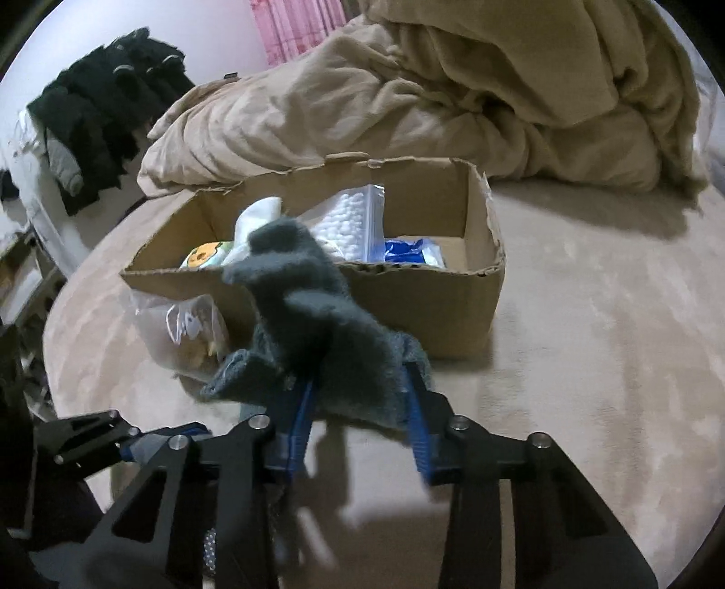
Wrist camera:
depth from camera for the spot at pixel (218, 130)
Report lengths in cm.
38.1
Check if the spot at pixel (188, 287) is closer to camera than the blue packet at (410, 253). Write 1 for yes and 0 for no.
1
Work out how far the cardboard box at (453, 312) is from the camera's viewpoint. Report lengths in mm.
110
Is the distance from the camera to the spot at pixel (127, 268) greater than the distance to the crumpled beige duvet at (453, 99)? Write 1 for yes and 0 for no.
0
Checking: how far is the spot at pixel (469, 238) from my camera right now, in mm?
187
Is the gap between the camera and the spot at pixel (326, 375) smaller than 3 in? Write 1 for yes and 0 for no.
0
